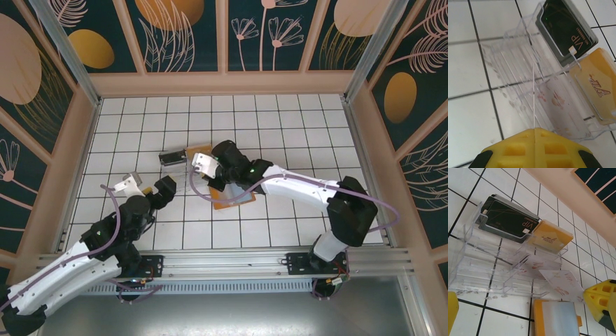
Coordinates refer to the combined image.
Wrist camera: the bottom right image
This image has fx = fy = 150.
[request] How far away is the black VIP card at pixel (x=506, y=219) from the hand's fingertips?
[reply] approx. 16.4 cm
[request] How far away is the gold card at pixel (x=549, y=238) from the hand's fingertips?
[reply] approx. 20.5 cm
